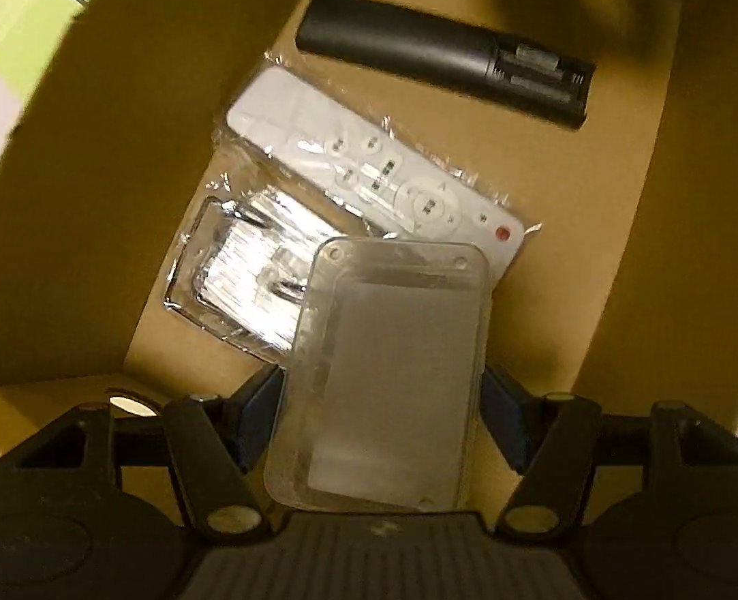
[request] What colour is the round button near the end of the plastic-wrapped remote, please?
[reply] Red
[request] How far back from the lens is the open box at <20, 226> (m)? No need to be exact.
[reply] 0.13 m.
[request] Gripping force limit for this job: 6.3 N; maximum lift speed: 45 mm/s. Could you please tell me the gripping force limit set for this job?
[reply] 6.3 N
[request] Find the depth of the point at <255, 198>. Answer in m. No need to be exact.
[reply] 0.23 m.
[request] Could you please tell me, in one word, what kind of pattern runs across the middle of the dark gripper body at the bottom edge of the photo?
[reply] Ridges
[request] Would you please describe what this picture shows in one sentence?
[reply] A dark gripper holds a clear plastic case inside a cardboard box that also contains a black remote, a white remote in clear plastic wrap and another shiny item in clear packaging.
